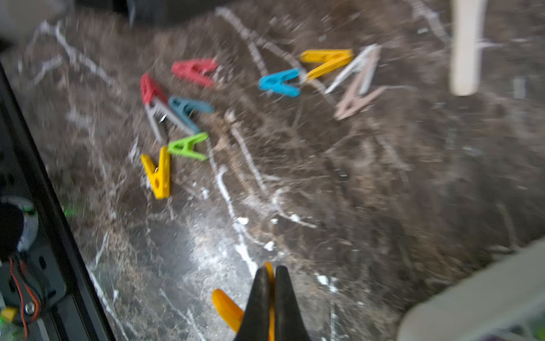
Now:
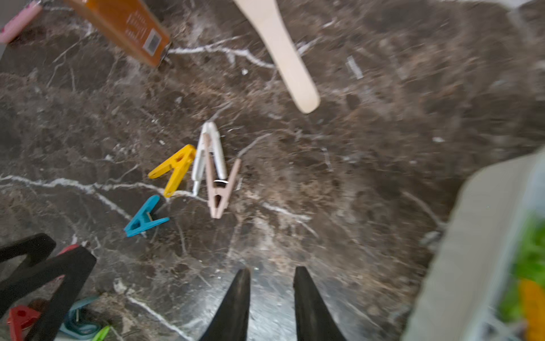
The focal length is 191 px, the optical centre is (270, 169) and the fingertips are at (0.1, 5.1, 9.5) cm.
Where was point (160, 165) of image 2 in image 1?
[317, 50]
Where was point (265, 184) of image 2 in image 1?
[388, 122]
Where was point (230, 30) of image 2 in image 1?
out of view
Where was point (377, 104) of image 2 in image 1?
[520, 127]
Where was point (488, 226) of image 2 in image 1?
out of view
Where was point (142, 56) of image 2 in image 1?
out of view
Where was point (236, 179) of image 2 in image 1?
[368, 103]
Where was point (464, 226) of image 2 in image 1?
out of view
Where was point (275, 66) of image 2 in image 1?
[450, 42]
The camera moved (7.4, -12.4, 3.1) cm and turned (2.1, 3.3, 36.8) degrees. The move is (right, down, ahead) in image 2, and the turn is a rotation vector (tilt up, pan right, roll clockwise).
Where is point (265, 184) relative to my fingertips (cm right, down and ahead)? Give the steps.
Same point in image 1: (388, 122)
Lens distortion: small
Corrected for the turn = (388, 122) rotated by (-2.1, -3.3, -36.8) degrees = (326, 75)
Shift in y = 75 - 184 = -109 px
Pixels from centre = 75 - 169 = -94 px
Depth = (focal length * move down - pixels from centre * move ahead) / shift = (191 * (-12.4) - (-94) * 3.1) / (-109) = (-2368.4 - (-291.4)) / (-109) = -2077 / (-109) = 19.1 cm
Right of the camera = (x - centre x) * depth / focal length = (265 - 270) * 19.1 / 191 = -0.5 cm
Down from the camera = (y - centre y) * depth / focal length = (184 - 169) * 19.1 / 191 = 1.5 cm
From the fingertips = (right, down, depth) - fingertips = (-0.5, 1.5, 19.1) - (0.1, 5.1, 9.5) = (-0.6, -3.6, 9.6) cm
Would closing now pinch that exact spot? no
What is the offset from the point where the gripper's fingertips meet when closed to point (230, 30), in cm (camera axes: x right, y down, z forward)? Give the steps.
Same point in image 1: out of view, so can't triangulate
Depth by eye: about 22.8 cm
Right of the camera: about -4.8 cm
Down from the camera: about -15.5 cm
From the fingertips = (right, down, depth) - fingertips = (-4.8, -15.5, 22.8) - (0.1, 5.1, 9.5) = (-4.9, -20.6, 13.3) cm
Would closing now pinch that exact spot? no
